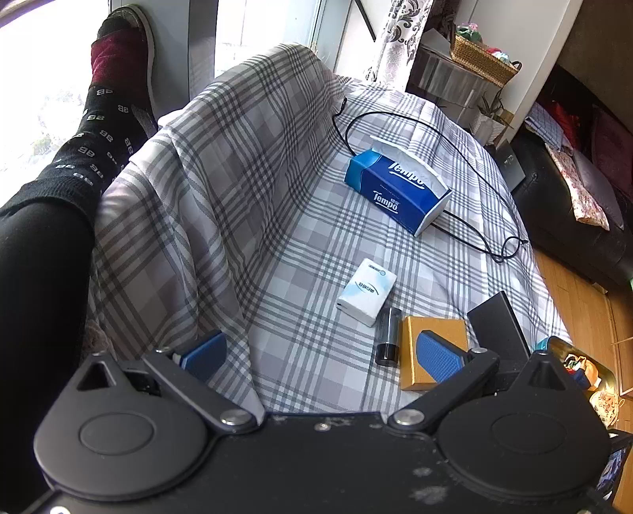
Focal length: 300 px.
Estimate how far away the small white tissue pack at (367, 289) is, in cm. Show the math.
Real span: about 7.7 cm
Edges: (352, 317), (381, 266)
Span in pixels = sqrt((381 - 352)^2 + (317 - 266)^2) = 59 px
Distance = focal length * real span / span in pixels = 300 * 7.7 / 59 = 39.2 cm
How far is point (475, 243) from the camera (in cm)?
49.5
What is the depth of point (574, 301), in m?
1.056
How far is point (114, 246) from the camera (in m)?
0.186
